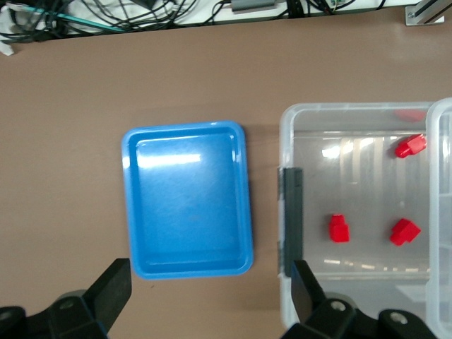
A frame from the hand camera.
> Which half of the photo could you skip when looking for the red block located at column 337, row 228, right or left?
(A) right
(B) left
B
> After a pan to centre the red block located at column 337, row 228 that stops halfway, on which side of centre does the red block located at column 337, row 228 remain, right or left?
(A) right
(B) left
A
